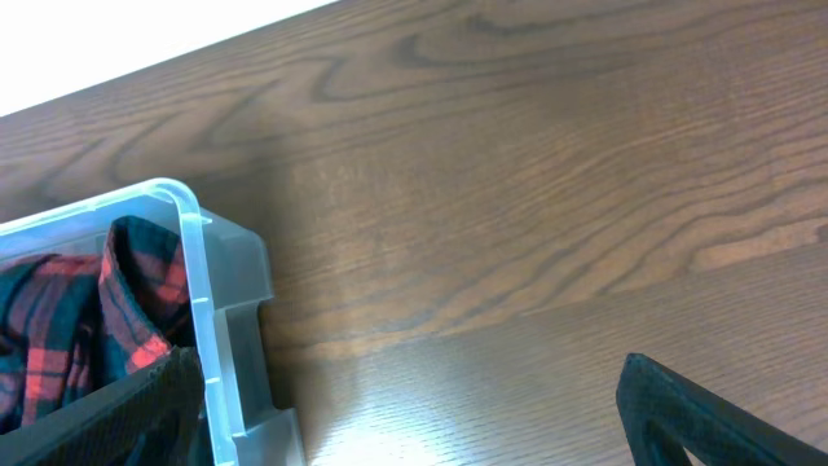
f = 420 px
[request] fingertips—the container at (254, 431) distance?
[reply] around 24.6 centimeters
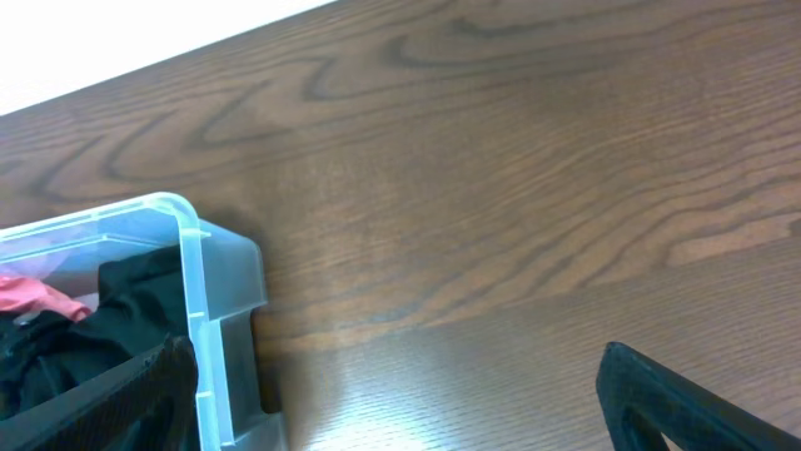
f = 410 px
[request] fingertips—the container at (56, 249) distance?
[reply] around 34.6 centimeters
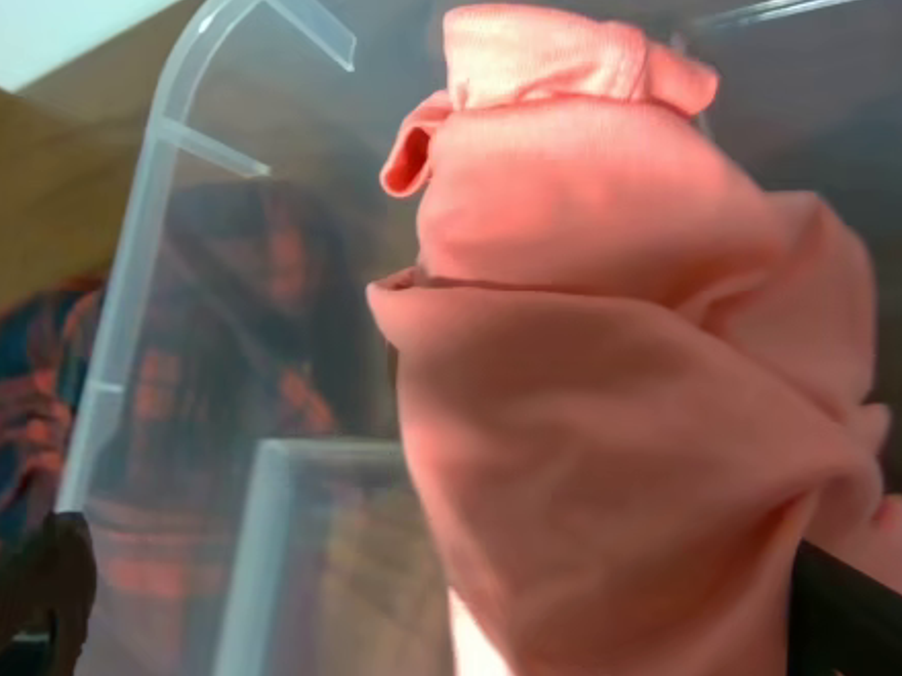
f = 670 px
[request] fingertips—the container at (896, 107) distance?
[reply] around 17.5 centimeters
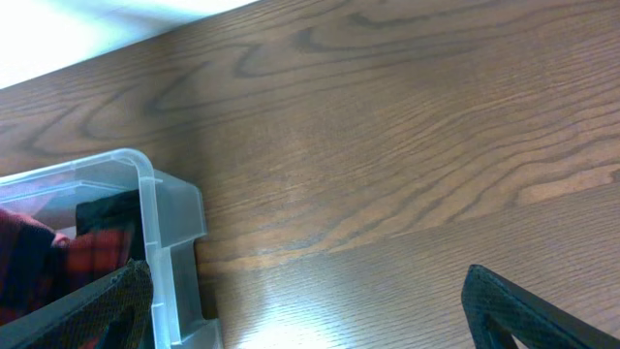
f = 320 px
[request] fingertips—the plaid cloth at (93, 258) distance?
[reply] around 32.4 centimeters
